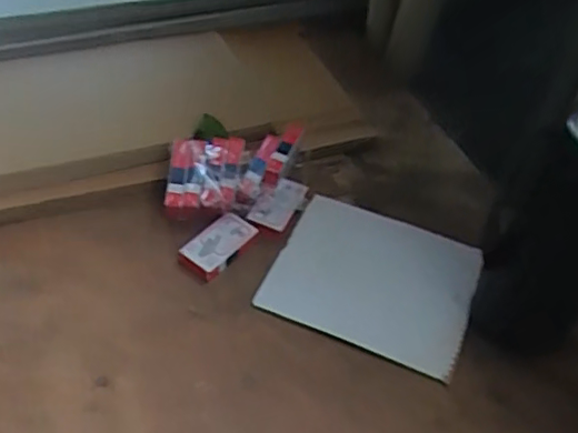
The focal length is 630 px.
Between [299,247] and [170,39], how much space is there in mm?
339

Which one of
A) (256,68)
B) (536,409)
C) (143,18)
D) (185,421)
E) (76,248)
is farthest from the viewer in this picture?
(256,68)

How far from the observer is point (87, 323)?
1.686 feet

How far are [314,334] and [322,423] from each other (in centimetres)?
7.6

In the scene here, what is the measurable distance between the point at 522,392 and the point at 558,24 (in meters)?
0.32

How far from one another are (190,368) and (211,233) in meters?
0.14

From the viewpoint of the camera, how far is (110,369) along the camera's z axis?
48.8 centimetres

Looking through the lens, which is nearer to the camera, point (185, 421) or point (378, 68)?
point (185, 421)

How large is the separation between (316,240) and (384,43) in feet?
1.39

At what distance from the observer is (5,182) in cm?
58.3

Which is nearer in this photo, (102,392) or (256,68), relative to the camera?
(102,392)

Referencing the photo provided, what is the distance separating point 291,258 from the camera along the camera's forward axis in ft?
1.93

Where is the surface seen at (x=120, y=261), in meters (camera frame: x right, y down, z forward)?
(-0.152, 0.041, 0.564)

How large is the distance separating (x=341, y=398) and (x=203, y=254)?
175mm

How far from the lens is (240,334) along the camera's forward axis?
0.52m

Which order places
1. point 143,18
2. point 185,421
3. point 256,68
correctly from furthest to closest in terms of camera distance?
point 256,68, point 143,18, point 185,421

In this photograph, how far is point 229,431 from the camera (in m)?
0.47

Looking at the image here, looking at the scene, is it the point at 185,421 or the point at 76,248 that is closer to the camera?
the point at 185,421

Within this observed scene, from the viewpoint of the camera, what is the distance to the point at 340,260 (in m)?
0.59

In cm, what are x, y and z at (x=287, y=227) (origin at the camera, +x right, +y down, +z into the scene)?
(-0.2, 1.0, 61.0)

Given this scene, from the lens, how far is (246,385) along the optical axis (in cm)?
48.8

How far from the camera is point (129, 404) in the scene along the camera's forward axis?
0.47 metres

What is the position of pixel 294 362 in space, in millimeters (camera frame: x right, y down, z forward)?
(4, 117, 507)
